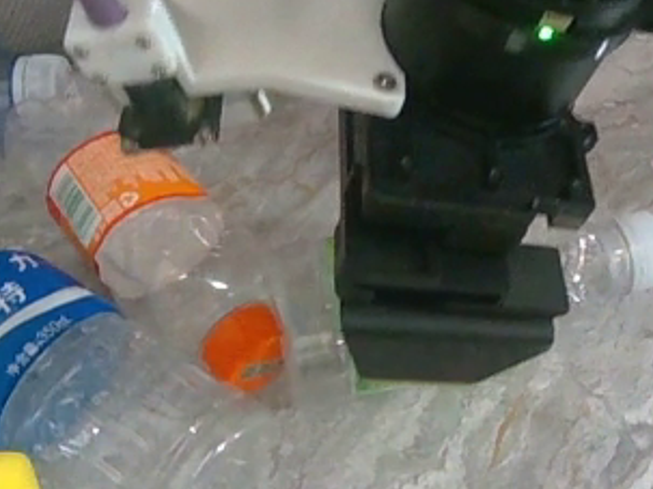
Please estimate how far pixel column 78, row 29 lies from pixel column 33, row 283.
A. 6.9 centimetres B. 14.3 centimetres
B. 14.3 centimetres
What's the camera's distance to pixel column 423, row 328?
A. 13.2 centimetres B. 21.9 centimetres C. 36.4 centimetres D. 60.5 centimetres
B. 21.9 centimetres
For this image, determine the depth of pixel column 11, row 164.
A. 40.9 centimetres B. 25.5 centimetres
A. 40.9 centimetres
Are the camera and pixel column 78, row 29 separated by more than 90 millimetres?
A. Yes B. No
A. Yes
